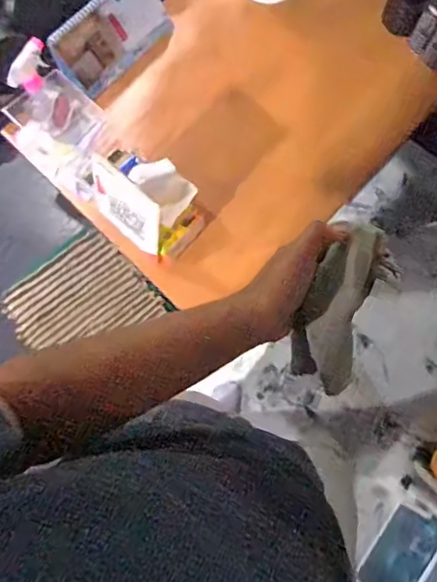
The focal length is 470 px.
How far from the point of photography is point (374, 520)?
1.586 meters

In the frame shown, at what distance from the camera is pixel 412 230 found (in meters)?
1.752

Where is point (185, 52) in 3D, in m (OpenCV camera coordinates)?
(-0.073, -0.527, 0.998)

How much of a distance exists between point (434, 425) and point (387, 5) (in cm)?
131.4

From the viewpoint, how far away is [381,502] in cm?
159.0

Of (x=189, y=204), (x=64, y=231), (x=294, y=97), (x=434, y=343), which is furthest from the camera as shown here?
(x=64, y=231)

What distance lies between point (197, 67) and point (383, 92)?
408 millimetres

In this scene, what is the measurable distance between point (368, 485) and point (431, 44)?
135.9 cm

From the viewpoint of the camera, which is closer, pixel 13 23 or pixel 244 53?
pixel 13 23

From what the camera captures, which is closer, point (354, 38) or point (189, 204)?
point (189, 204)

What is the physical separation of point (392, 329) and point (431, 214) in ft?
1.523

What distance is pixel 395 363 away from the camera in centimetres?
175.3

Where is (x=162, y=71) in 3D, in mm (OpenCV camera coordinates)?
(-122, -481, 998)

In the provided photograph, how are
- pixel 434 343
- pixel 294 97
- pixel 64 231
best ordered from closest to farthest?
1. pixel 294 97
2. pixel 434 343
3. pixel 64 231

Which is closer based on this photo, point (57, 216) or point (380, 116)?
point (380, 116)

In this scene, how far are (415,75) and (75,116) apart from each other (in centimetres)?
71.6

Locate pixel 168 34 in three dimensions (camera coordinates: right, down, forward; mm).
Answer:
(-113, -571, 1009)

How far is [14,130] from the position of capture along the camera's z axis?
1.010 m

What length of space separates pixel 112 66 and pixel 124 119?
0.121 m

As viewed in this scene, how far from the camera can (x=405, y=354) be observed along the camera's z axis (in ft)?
5.711

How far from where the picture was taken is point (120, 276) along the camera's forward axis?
1780 millimetres

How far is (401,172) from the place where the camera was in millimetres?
1743

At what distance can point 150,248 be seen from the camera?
84.7 centimetres
